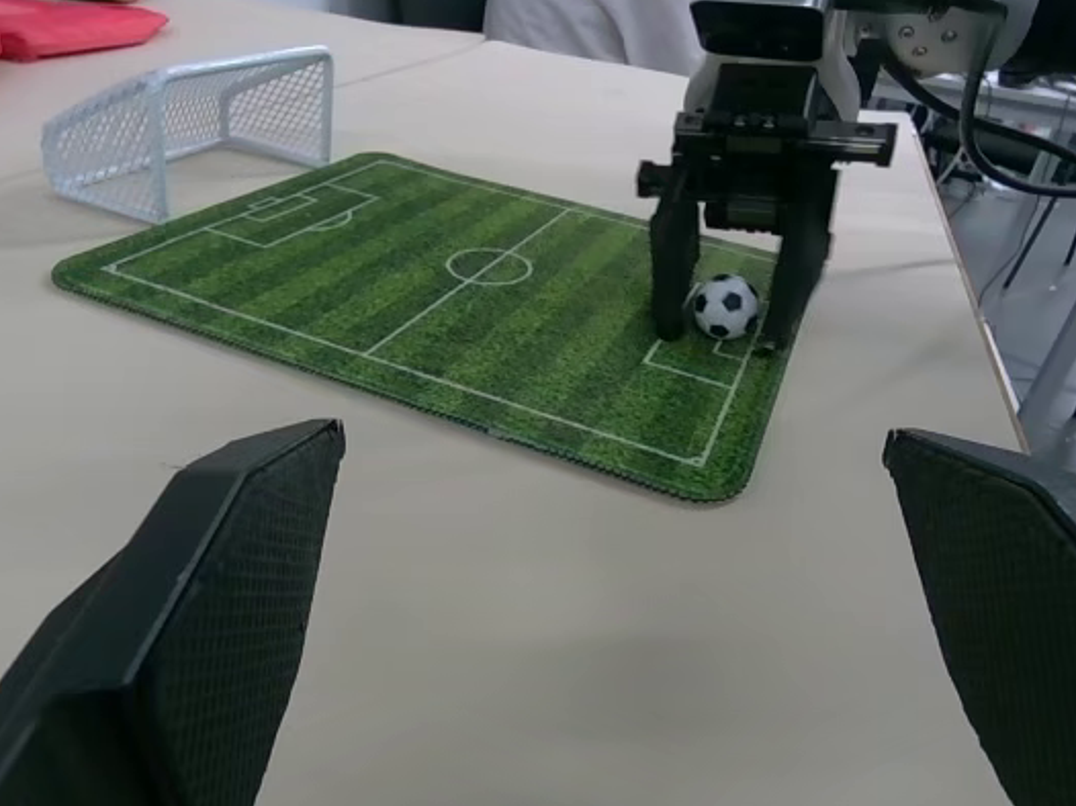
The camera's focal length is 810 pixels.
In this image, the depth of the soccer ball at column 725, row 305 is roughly 28.5 cm.
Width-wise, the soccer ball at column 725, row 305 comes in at 2.2 cm.
